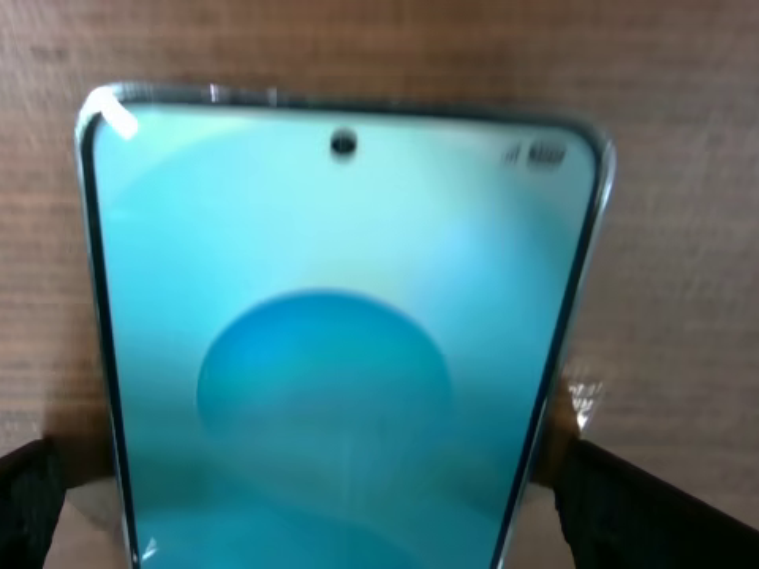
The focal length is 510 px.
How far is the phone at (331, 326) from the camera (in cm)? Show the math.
True size ≈ 7.2 cm
Edges: (100, 325), (566, 329)
Size in pixels = √((566 − 100)² + (329 − 325)²) = 466 px
Distance from the camera = focal length × true size ÷ size in pixels = 510 × 7.2 ÷ 466 = 7.9 cm
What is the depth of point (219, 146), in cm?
6.7
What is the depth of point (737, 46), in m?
0.070
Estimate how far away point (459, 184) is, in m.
0.069
